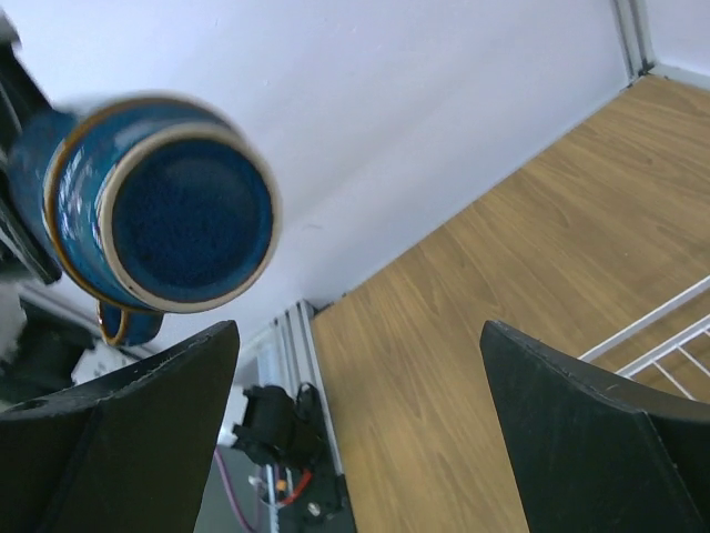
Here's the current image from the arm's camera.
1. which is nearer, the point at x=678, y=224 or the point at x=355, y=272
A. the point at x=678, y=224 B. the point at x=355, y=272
A
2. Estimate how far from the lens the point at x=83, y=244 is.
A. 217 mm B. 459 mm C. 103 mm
C
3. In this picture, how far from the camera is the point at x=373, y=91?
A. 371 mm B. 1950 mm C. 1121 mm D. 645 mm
D
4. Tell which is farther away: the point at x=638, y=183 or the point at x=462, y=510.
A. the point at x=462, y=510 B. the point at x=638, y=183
B
